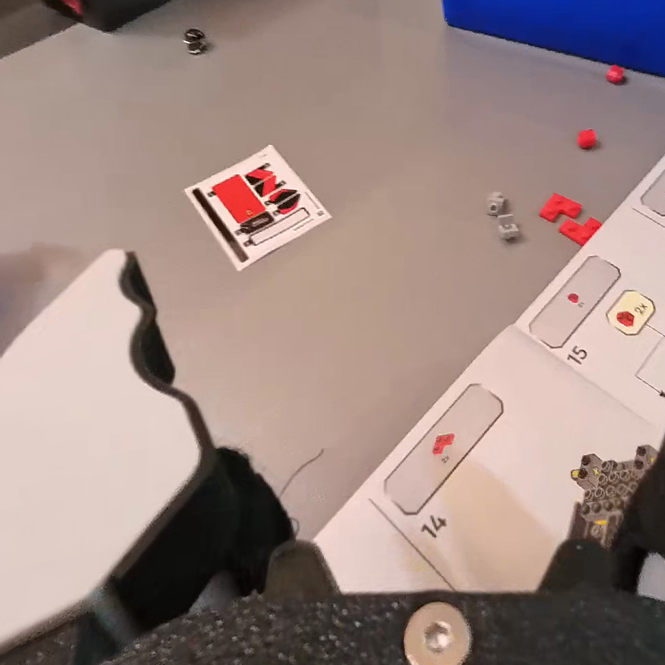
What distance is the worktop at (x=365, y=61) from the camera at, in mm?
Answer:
337
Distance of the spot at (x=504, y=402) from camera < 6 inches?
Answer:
no
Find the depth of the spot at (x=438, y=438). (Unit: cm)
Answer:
22.1
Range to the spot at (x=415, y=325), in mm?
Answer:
246
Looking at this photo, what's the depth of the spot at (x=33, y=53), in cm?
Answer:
39.4
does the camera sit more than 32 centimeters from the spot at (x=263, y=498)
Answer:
no
